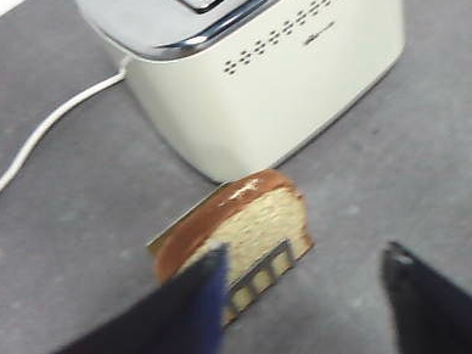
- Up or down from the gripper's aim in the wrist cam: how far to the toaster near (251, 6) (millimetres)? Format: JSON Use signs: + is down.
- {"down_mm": -33}
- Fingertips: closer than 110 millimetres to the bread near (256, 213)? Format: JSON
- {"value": false}
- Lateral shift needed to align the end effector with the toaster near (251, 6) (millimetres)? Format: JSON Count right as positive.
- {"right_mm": -37}
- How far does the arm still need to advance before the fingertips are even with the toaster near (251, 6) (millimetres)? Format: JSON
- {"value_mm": 263}
